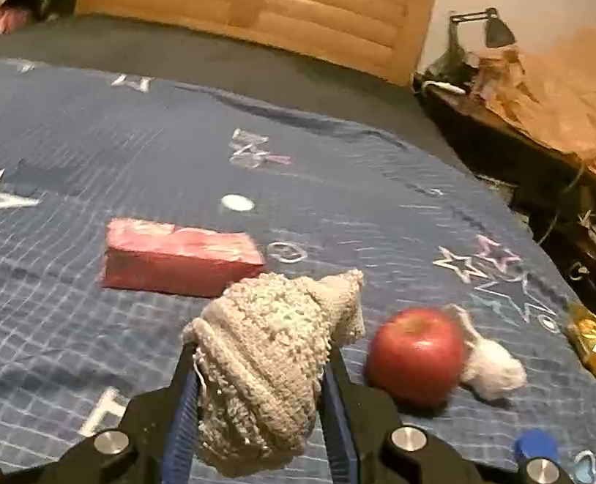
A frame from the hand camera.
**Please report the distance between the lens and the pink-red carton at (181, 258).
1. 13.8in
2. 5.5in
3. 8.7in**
1

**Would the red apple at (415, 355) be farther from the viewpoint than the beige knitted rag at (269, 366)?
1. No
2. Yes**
2

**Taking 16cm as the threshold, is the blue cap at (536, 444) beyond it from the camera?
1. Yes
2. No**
1

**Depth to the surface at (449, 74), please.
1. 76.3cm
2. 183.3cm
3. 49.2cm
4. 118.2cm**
2

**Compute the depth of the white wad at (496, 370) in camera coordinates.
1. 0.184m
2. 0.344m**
2

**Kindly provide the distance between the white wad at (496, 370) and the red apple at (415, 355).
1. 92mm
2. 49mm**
1

